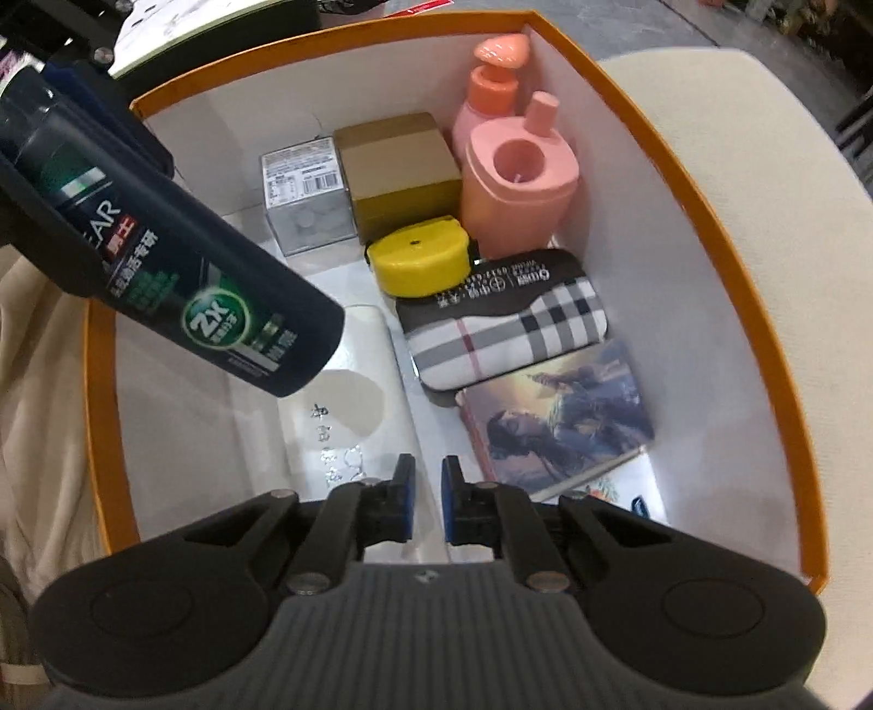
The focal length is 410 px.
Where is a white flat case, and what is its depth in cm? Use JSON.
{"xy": [349, 393], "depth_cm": 17.1}
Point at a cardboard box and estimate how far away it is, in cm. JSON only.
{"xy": [398, 164], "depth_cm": 18.9}
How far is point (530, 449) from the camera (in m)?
0.173
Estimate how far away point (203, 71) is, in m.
0.131
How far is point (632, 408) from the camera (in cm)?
17.9
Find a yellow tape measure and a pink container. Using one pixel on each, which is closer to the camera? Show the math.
Yellow tape measure: at (420, 262), depth ≈ 18.2 cm
Pink container: at (518, 185), depth ≈ 16.1 cm
Comparison: 16.1 < 18.2
Answer: pink container
